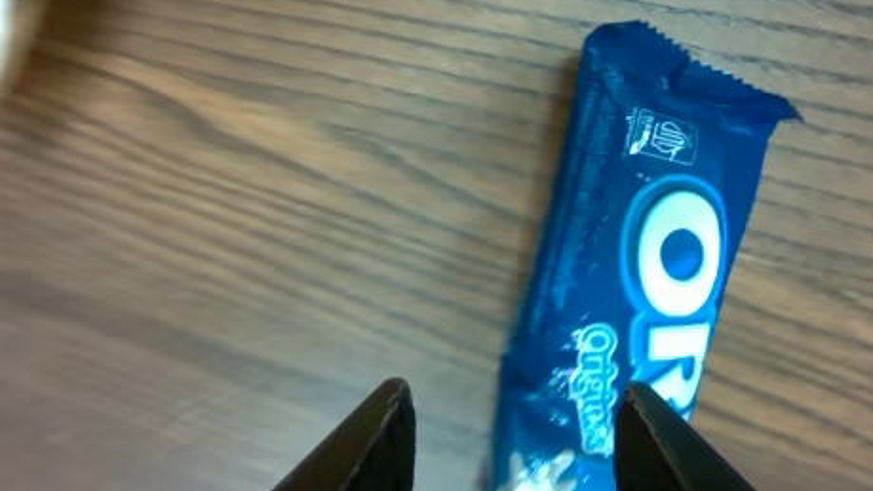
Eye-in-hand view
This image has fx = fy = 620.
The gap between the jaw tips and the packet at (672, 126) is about 75 millimeters.
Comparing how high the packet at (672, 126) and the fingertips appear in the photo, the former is higher.
